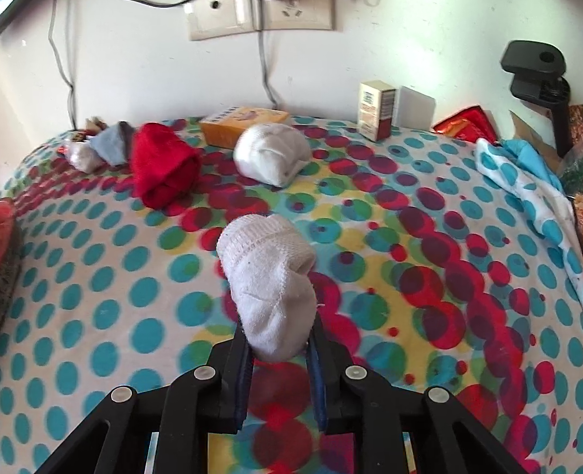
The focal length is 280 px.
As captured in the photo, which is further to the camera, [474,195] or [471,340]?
[474,195]

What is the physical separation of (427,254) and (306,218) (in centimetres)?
9.3

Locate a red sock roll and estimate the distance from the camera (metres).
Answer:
[161, 163], 0.203 metres

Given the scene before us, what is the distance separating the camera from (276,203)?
0.217m

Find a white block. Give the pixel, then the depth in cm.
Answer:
(414, 107), 29.0 cm

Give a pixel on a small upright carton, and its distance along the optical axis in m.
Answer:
(375, 109), 0.251 m

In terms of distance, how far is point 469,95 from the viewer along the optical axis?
254 millimetres

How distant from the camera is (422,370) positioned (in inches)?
4.89

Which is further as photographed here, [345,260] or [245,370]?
[345,260]

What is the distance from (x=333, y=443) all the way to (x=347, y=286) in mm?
92

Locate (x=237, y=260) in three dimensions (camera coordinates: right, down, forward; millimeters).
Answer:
(-19, 8, 98)

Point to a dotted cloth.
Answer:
(527, 187)

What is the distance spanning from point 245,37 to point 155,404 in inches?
13.53

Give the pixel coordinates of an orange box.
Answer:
(243,123)

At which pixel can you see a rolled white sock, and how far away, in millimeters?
[269, 279], 89 millimeters

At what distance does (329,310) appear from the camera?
154mm

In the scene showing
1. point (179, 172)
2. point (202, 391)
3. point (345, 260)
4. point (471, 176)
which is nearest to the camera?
point (202, 391)

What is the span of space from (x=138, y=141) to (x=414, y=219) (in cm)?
24.5

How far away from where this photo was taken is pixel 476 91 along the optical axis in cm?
24.7

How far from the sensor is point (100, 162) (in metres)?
0.287

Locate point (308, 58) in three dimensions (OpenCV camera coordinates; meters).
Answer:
(0.022, -0.207, 0.272)

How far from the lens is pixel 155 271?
6.98 inches

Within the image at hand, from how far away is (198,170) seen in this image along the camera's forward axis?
0.225 metres
